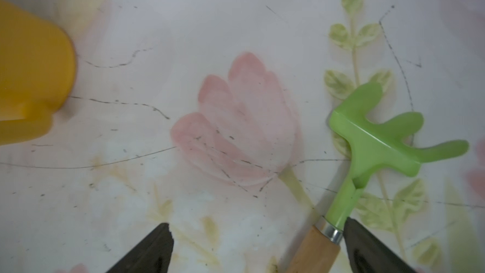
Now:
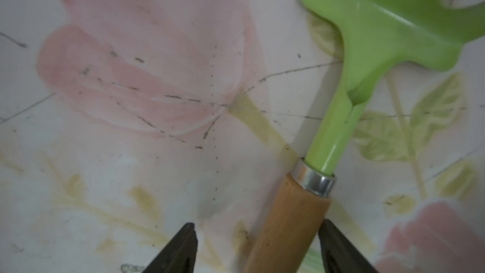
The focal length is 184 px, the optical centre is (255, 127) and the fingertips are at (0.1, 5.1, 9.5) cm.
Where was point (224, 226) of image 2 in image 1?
[261, 258]
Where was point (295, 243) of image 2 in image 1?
out of view
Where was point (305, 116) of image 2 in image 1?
[326, 188]
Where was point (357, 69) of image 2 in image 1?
[359, 166]
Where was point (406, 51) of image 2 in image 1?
[389, 161]
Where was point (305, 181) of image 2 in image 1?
[324, 230]
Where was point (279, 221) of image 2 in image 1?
[305, 256]
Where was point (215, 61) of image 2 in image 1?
[275, 146]
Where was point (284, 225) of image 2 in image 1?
[309, 259]
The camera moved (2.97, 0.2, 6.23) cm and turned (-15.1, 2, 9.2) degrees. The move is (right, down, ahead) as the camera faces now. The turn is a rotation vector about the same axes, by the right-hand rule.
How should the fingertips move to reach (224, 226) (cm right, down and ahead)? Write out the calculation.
Match in image 1: (261, 258)
Lens distortion: small
With the camera's turn undone = (261, 258) rotated by (15.1, -2, -9.2) degrees = (269, 194)
Parallax in x = 269 − 224 = 45 px
Pixels from centre = 269 − 255 = 14 px
Depth = (focal length × move right − pixels from centre × move ahead) ÷ parallax = (184 × 2.97 − 14 × 6.23) ÷ 45 = (546.48 − 87.22) ÷ 45 = 459.26 ÷ 45 = 10.2 cm
Right of the camera ≈ -1.8 cm
Down from the camera ≈ 5.1 cm
Offset = (right, down, depth) − fingertips = (-1.8, 5.1, 10.2) − (0.1, 5.1, 9.5) = (-1.9, 0.0, 0.7) cm
If I closed now, would that point be between the fingertips? maybe
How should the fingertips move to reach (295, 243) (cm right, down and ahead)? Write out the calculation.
Match in image 1: out of view, so can't triangulate
Estimated depth ≈ 8.0 cm
Right of the camera ≈ 1.7 cm
Down from the camera ≈ 4.7 cm
Offset = (right, down, depth) − fingertips = (1.7, 4.7, 8.0) − (0.1, 5.1, 9.5) = (1.6, -0.4, -1.5) cm
If I closed now, would that point be between the fingertips? yes
